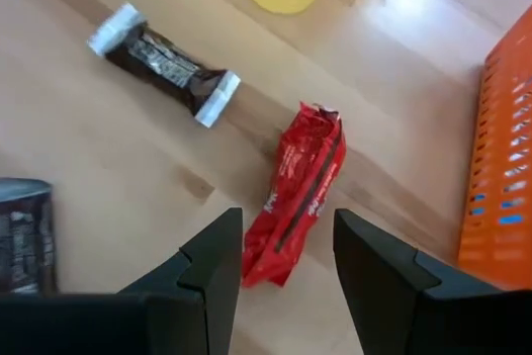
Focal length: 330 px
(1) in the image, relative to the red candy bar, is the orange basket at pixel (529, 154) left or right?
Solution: right
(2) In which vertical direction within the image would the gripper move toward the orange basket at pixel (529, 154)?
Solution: up
